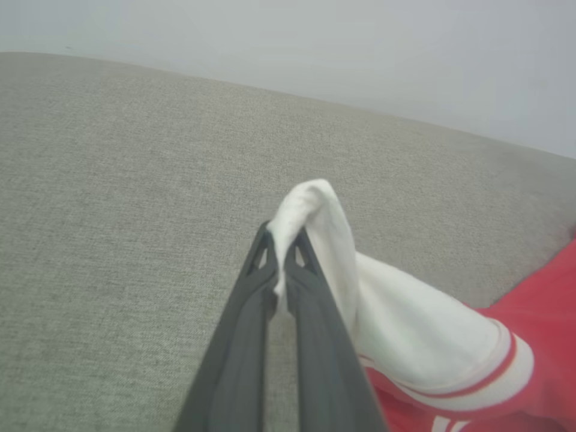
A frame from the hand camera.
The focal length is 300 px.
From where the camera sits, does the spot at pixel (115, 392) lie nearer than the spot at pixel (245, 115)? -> yes
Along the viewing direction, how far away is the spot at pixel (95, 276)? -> 17.4 centimeters.
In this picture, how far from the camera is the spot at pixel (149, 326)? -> Its depth is about 16.2 centimeters.
